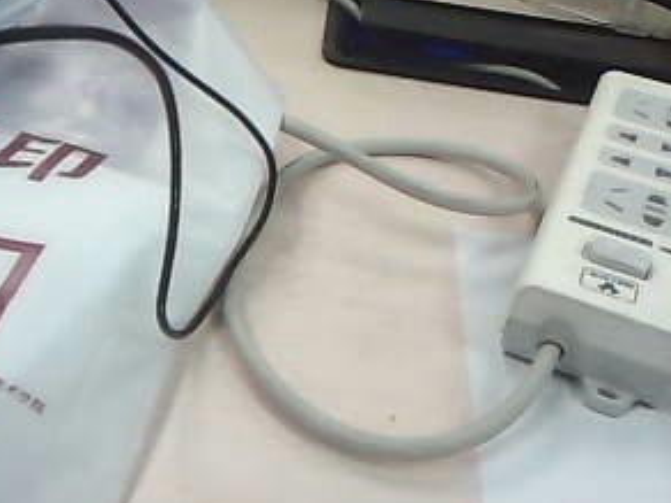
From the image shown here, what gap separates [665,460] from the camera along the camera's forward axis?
0.332 metres

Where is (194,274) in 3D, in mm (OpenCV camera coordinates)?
(-46, 8, 340)

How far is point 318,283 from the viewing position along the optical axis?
380 mm

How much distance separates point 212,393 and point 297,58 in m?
0.257

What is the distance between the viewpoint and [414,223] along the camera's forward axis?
0.422m

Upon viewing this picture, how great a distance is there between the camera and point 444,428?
0.329m

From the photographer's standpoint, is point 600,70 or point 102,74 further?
point 600,70

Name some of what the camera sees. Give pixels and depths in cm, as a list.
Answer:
- power strip [621,235]: 37.1 cm

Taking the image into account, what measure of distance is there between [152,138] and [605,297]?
0.170 meters

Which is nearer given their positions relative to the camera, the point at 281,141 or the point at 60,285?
the point at 60,285

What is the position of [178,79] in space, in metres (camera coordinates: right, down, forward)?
(-0.061, -0.067, 0.398)

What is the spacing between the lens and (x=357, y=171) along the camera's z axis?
45.1 cm

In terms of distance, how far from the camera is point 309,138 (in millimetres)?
421

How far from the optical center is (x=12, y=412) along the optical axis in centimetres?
27.2

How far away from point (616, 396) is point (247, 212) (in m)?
0.137

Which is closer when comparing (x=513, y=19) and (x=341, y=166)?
(x=341, y=166)

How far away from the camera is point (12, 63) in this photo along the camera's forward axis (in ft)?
1.340

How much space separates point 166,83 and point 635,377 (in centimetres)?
19.7
